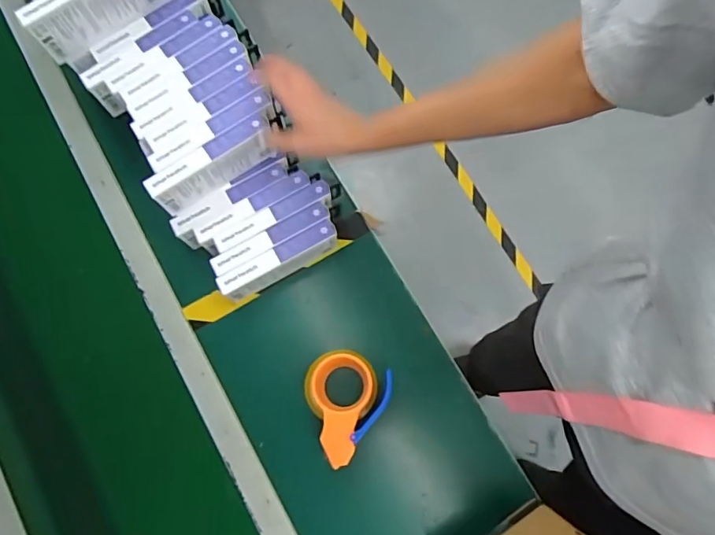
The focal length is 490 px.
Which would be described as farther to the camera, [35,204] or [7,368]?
[35,204]

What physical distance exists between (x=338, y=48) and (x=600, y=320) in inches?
59.21

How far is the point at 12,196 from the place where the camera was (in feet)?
3.406

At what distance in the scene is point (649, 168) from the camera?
1289 mm

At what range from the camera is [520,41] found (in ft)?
6.762

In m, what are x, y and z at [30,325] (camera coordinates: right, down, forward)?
(-0.664, 0.117, 0.996)

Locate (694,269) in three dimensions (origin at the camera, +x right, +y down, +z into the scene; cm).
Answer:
(19.4, 0.1, 28.3)

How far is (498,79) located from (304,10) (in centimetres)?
152.7

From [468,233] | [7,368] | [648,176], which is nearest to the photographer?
[7,368]

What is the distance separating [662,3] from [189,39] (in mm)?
573

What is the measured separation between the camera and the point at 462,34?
2192 mm

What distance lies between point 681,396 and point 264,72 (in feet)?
1.776

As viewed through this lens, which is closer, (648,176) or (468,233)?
(648,176)

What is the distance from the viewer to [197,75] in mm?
651

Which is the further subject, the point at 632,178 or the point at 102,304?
the point at 632,178

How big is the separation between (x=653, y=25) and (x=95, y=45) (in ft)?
2.161

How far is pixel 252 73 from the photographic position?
65.1 centimetres

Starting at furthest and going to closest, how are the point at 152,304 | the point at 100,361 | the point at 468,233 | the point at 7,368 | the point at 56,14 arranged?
the point at 468,233 → the point at 100,361 → the point at 7,368 → the point at 152,304 → the point at 56,14

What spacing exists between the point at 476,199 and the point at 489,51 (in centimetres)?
97.4

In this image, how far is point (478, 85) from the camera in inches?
18.48

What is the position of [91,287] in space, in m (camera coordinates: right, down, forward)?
(-0.591, 0.045, 1.091)

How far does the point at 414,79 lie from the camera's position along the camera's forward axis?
7.378 feet

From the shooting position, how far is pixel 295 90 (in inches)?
22.52
